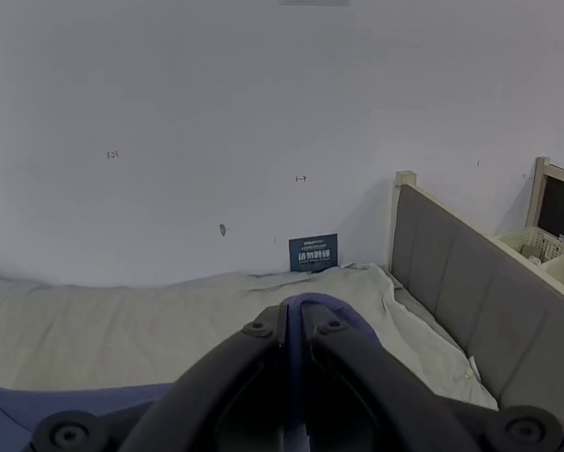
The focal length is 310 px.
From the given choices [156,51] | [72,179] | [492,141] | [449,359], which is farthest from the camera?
[492,141]

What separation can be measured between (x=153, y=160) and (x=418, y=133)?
0.902m

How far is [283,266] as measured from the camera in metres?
1.138

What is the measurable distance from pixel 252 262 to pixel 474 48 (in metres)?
1.152

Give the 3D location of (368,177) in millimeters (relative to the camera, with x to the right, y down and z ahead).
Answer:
(299, -163, 1043)

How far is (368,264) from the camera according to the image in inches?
42.82

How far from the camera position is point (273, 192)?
1021 mm

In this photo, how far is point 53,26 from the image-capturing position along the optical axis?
0.690 meters

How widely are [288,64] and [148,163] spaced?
0.537 m

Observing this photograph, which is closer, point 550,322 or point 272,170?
point 550,322

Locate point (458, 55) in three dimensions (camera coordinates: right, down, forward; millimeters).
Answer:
(642, -596, 894)

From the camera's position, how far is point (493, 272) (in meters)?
0.543

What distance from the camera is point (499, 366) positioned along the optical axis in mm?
508

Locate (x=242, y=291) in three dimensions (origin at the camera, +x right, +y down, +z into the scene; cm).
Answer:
(-12.8, 21.6, 101.5)

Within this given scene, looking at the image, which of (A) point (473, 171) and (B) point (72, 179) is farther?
(A) point (473, 171)

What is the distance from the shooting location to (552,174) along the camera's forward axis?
107.6 cm

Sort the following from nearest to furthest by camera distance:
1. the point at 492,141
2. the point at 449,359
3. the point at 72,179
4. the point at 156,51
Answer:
1. the point at 449,359
2. the point at 156,51
3. the point at 72,179
4. the point at 492,141

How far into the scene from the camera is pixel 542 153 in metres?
1.127

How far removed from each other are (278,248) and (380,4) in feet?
2.953

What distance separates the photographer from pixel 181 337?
2.688ft

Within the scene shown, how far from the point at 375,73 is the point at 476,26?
1.598ft

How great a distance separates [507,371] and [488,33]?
3.774 ft

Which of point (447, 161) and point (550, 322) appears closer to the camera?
point (550, 322)
